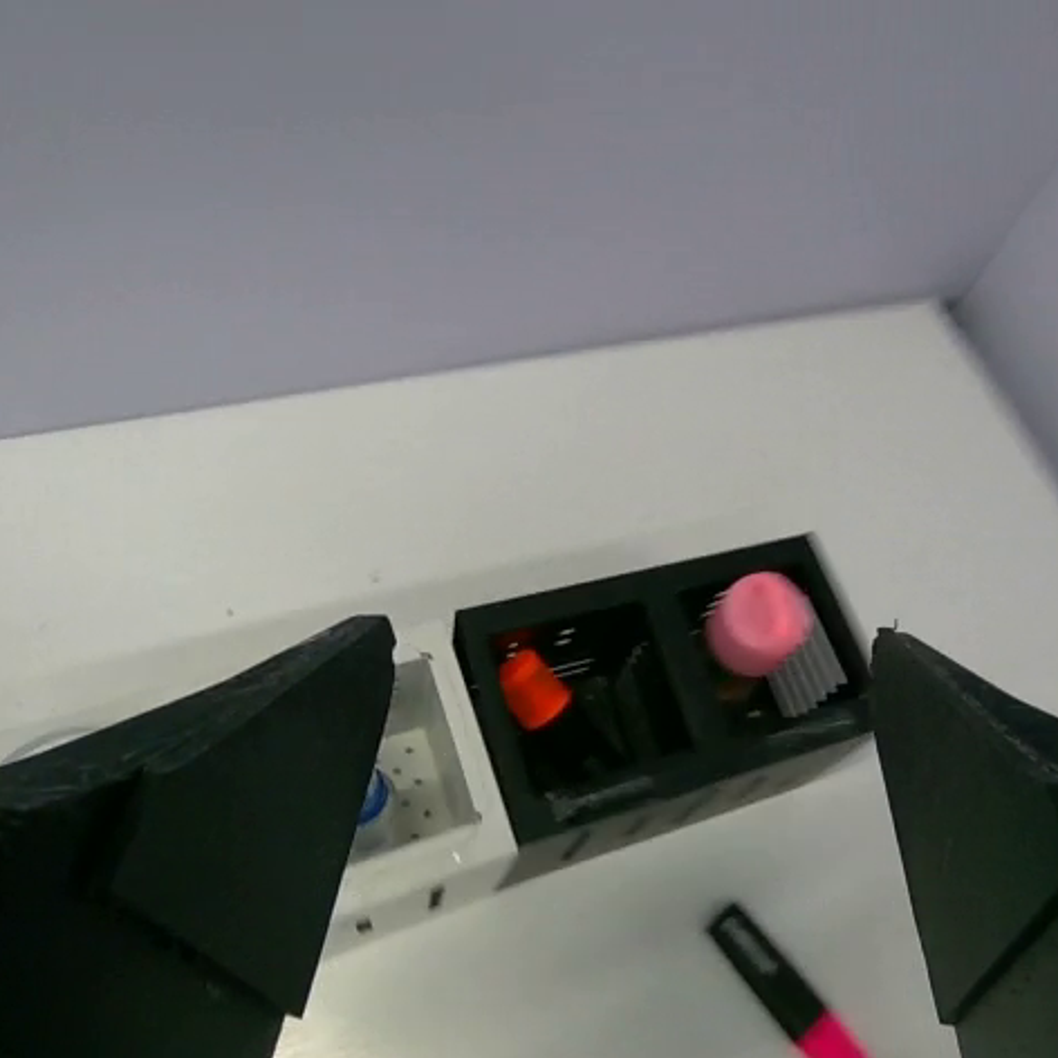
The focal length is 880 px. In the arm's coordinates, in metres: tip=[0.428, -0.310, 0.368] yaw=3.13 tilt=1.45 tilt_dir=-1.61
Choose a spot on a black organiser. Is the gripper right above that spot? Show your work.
Black organiser: at (698, 756)
Going straight down, the gripper lands at: (472, 943)
Offset right in the image ~ 0.080 m
Offset up in the image ~ 0.063 m
Image right, in the arm's axes = (cos(yaw), sin(yaw)) = (cos(3.13), sin(3.13)) = (-1.000, 0.012)
Image up, in the arm's axes = (-sin(yaw), cos(yaw)) = (-0.012, -1.000)
Move = offset right * image right + offset up * image up = 0.080 * (-1.000, 0.012) + 0.063 * (-0.012, -1.000) = (-0.081, -0.062) m
New position = tip + move = (0.428, -0.310) + (-0.081, -0.062) = (0.347, -0.372) m
Distance to move = sqrt((-0.081)**2 + (-0.062)**2) = 0.102 m
Lined up (within 0.02 m)? 0.102 >= 0.02, so no
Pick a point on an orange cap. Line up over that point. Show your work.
Orange cap: at (534, 693)
Going straight down, the gripper lands at: (472, 943)
Offset right in the image ~ 0.010 m
Offset up in the image ~ 0.096 m
Image right, in the arm's axes = (cos(yaw), sin(yaw)) = (cos(3.13), sin(3.13)) = (-1.000, 0.012)
Image up, in the arm's axes = (-sin(yaw), cos(yaw)) = (-0.012, -1.000)
Move = offset right * image right + offset up * image up = 0.010 * (-1.000, 0.012) + 0.096 * (-0.012, -1.000) = (-0.011, -0.096) m
New position = tip + move = (0.428, -0.310) + (-0.011, -0.096) = (0.417, -0.406) m
Distance to move = sqrt((-0.011)**2 + (-0.096)**2) = 0.097 m
Lined up to begin with (within 0.02 m)? 0.097 >= 0.02, so no
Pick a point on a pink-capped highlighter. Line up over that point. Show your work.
Pink-capped highlighter: at (819, 1032)
Going straight down, the gripper lands at: (472, 943)
Offset right in the image ~ 0.178 m
Offset up in the image ~ -0.036 m
Image right, in the arm's axes = (cos(yaw), sin(yaw)) = (cos(3.13), sin(3.13)) = (-1.000, 0.012)
Image up, in the arm's axes = (-sin(yaw), cos(yaw)) = (-0.012, -1.000)
Move = offset right * image right + offset up * image up = 0.178 * (-1.000, 0.012) + (-0.036) * (-0.012, -1.000) = (-0.178, 0.038) m
New position = tip + move = (0.428, -0.310) + (-0.178, 0.038) = (0.250, -0.272) m
Distance to move = sqrt((-0.178)**2 + 0.038**2) = 0.182 m
Lined up to begin with (within 0.02 m)? 0.182 >= 0.02, so no
